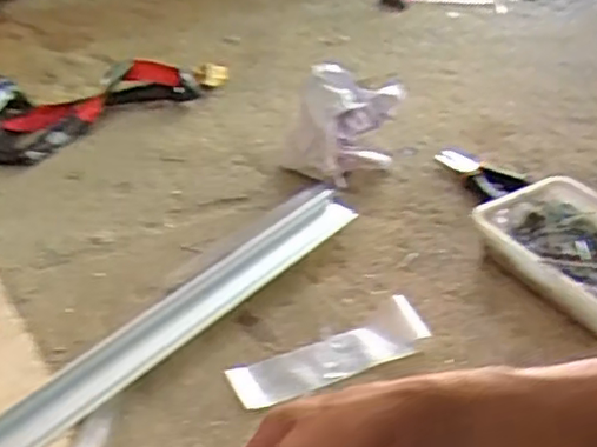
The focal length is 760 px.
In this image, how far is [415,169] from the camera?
1037mm

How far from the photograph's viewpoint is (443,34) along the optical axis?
1.499 meters

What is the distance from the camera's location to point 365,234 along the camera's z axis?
915 millimetres

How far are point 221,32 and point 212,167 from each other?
46.0 cm

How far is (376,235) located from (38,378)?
1.397 ft

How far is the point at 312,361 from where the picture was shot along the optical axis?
731 millimetres

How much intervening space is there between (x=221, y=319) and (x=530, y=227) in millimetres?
391

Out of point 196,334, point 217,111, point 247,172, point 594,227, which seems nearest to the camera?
point 196,334

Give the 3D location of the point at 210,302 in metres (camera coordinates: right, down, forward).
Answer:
(-0.087, 0.079, 0.749)

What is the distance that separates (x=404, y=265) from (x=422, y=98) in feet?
1.451

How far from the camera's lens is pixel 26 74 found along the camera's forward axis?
47.48 inches

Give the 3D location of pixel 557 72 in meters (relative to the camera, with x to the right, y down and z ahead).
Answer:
(0.458, -0.267, 1.327)

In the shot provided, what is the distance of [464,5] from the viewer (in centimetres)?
162.5

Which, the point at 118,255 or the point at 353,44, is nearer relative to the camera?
the point at 118,255

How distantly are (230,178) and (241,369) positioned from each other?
0.353 m

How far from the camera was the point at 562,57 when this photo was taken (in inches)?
54.60

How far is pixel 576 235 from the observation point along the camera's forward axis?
2.923ft

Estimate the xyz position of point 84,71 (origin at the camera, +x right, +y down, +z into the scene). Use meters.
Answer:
(-0.343, -0.244, 1.226)

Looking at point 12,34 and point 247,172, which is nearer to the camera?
point 247,172

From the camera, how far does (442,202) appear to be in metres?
0.986

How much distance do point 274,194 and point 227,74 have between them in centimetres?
36.1

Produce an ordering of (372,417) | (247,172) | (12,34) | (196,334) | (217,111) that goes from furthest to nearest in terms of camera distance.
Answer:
(12,34) → (217,111) → (247,172) → (196,334) → (372,417)

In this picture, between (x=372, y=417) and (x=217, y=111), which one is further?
(x=217, y=111)
